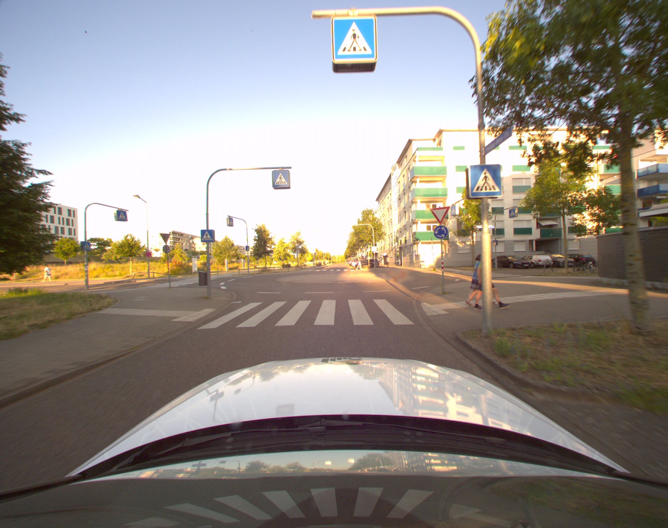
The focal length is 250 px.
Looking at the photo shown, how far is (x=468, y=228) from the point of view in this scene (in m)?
27.0

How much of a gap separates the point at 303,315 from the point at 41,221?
31.0 feet

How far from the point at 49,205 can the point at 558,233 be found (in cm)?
4664

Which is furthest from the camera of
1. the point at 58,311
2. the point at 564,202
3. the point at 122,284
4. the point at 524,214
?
the point at 524,214

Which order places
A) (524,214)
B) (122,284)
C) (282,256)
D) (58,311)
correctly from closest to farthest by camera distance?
(58,311) < (122,284) < (524,214) < (282,256)

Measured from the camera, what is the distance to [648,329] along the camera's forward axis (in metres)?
3.99

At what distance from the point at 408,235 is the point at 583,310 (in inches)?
1286

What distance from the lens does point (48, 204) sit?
9272 mm

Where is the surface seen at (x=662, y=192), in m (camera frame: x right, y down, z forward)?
(44.19, -9.47, 34.11)

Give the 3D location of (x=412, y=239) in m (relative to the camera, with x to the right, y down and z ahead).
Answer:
(10.21, -3.15, 34.61)

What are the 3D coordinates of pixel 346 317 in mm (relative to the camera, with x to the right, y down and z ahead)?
(228, 1535, 7072)

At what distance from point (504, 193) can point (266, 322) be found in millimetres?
6047

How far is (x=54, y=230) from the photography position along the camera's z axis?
8.96 metres

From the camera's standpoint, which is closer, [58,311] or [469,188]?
[469,188]

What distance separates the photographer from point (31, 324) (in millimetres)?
6048

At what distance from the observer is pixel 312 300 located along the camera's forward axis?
10034 millimetres

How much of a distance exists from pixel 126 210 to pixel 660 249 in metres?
30.2

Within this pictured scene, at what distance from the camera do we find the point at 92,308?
338 inches

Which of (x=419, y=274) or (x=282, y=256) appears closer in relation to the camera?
(x=419, y=274)

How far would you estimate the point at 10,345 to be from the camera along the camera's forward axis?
4.83 meters

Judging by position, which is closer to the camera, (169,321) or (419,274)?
(169,321)

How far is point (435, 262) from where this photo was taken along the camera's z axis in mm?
33079

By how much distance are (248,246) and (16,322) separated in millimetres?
21678
